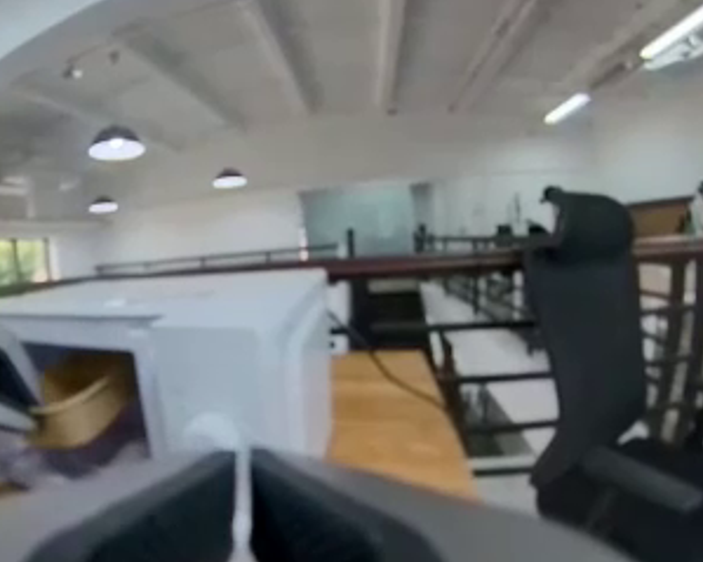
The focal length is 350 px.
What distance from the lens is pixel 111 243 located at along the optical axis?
5.23m

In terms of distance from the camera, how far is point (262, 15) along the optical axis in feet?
9.89

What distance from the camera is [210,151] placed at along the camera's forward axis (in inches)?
215.51

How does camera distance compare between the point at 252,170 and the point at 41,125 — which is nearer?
the point at 41,125

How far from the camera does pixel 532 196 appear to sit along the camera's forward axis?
228.01 inches

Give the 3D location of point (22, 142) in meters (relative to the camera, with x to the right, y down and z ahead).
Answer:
(-4.596, -2.125, 3.460)

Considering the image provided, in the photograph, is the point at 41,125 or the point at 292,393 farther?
the point at 41,125

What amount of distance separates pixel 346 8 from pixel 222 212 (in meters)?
3.58

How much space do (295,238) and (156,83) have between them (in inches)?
122.65

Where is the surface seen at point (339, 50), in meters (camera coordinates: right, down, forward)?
(-0.007, -2.862, 4.052)

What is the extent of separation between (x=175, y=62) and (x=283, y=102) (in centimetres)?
185.5

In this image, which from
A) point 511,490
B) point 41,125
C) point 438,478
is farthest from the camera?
point 41,125

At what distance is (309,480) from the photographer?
84 mm

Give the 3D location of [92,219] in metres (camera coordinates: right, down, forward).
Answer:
(-4.427, -1.122, 5.005)

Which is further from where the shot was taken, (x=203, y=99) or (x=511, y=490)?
(x=203, y=99)

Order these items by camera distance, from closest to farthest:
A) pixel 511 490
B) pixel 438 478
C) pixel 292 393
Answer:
pixel 292 393, pixel 438 478, pixel 511 490

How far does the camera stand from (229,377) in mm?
210

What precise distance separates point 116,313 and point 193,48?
428.3 cm

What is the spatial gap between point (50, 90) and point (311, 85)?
137.11 inches

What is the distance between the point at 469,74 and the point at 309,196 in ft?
10.05

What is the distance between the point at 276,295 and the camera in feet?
1.06

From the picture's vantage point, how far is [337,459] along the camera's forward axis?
462 mm

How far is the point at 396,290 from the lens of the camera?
5841 mm
